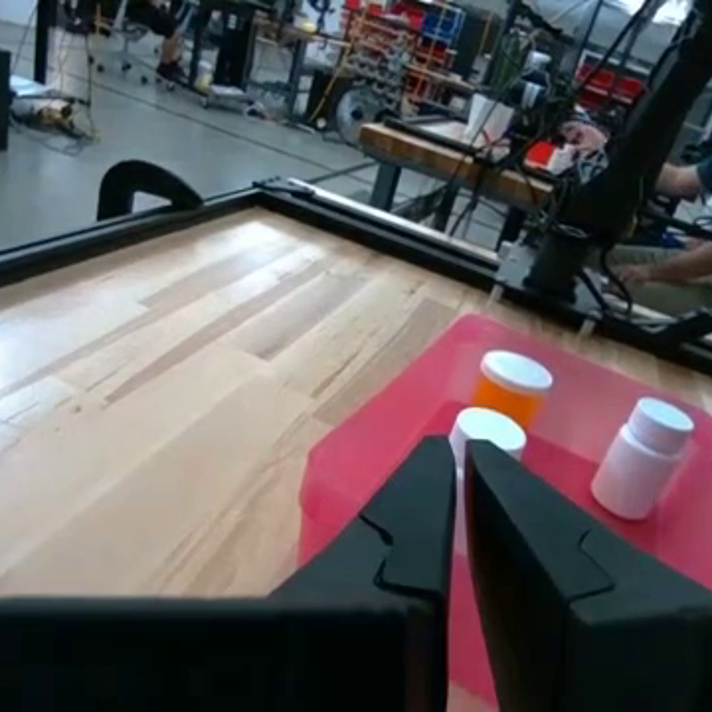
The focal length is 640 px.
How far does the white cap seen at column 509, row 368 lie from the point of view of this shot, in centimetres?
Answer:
39.4
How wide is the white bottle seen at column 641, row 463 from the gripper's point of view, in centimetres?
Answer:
3.8
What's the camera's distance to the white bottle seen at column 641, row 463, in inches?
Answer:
15.3
